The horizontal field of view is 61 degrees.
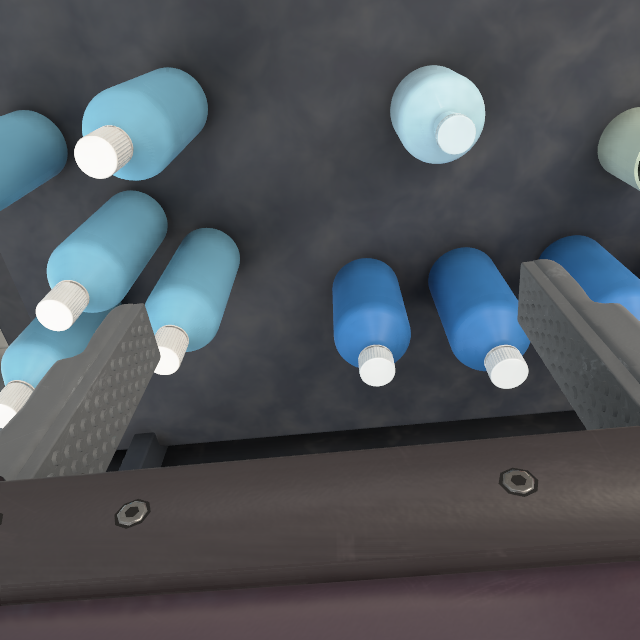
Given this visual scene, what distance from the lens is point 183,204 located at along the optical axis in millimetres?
579

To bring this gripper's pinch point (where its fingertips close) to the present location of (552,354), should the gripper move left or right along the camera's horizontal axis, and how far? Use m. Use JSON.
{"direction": "right", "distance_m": 0.055}

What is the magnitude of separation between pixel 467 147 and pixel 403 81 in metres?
0.125

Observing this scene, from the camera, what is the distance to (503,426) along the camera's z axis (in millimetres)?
755

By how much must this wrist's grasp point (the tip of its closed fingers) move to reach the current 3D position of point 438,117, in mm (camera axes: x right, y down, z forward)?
(93, -162, 275)

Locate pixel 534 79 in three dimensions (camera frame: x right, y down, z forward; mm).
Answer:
(205, -229, 514)

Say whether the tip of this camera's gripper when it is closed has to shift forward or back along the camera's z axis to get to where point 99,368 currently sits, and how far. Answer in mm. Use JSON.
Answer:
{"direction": "back", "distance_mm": 32}

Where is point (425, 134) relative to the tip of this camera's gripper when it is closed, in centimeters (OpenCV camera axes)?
(8.6, -15.4, 29.2)

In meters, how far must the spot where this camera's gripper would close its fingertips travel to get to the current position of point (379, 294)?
0.370

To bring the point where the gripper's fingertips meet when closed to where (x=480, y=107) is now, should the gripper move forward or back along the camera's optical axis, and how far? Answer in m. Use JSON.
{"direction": "forward", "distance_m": 0.292}

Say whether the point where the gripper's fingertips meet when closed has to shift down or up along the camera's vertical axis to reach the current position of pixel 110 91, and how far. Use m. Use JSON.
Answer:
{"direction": "up", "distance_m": 0.160}

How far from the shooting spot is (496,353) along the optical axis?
18.12 inches

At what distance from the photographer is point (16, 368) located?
1.590 feet

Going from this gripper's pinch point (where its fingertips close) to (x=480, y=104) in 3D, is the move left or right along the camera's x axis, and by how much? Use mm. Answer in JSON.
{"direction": "right", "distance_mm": 132}

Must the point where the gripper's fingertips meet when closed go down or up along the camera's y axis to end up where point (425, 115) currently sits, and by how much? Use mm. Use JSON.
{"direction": "up", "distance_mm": 168}

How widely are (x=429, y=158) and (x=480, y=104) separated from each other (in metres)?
0.059

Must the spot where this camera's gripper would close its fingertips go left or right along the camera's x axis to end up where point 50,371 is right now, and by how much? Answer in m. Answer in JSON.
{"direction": "left", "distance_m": 0.070}

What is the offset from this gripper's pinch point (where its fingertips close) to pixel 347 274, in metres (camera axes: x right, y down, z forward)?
(0.026, -0.047, 0.420)

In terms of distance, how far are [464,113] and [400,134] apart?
5.7 cm

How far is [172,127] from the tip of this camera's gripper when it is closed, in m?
0.301
